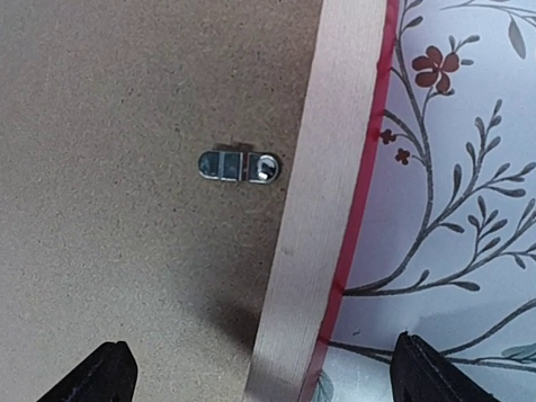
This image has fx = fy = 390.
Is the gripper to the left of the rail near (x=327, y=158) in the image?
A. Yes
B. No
A
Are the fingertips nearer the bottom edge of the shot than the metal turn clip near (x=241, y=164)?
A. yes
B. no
A
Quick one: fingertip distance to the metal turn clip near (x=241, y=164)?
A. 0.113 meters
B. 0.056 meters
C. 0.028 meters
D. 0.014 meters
B
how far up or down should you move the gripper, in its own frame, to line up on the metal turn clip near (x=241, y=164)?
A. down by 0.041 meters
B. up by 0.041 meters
B
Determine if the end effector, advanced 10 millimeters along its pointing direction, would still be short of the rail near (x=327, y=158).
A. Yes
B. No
A
